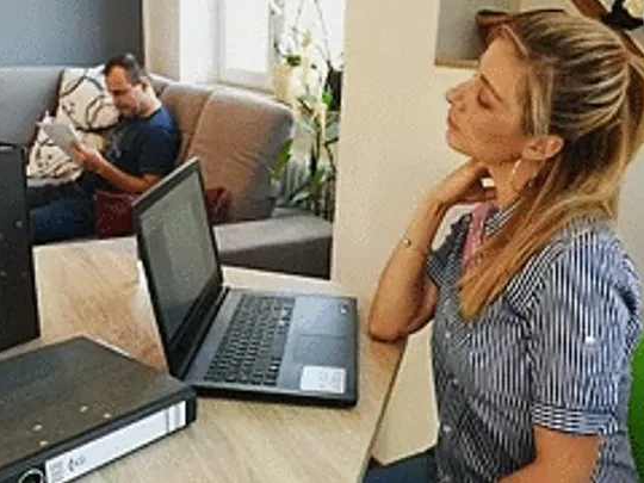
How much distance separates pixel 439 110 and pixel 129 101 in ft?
6.08

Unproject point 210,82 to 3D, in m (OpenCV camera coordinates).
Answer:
(-0.53, -0.76, 4.07)

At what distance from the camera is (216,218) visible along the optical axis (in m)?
2.90

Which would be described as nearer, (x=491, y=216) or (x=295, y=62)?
(x=491, y=216)

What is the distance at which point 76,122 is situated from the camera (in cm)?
361

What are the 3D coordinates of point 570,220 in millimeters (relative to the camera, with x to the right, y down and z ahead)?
(317, -27, 1101)

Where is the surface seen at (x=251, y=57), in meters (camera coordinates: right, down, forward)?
(-0.33, -0.84, 3.92)

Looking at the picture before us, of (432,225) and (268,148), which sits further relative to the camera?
(268,148)

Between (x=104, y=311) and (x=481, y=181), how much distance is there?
2.22 ft

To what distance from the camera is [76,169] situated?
3.39 meters

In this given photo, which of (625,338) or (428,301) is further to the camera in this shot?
(428,301)

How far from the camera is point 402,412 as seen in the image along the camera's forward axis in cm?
200

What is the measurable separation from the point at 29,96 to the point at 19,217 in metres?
2.85

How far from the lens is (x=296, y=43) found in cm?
329

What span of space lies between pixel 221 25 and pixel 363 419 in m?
3.18

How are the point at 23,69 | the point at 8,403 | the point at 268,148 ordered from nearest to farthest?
1. the point at 8,403
2. the point at 268,148
3. the point at 23,69

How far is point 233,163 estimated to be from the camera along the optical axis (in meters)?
3.06

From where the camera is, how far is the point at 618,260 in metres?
1.08

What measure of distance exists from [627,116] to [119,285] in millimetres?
913

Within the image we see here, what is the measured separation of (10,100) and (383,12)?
2553 mm

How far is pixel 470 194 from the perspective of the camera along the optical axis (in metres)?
1.49

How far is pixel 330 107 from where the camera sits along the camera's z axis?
2.88 metres

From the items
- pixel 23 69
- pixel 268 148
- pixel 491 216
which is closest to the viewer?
pixel 491 216
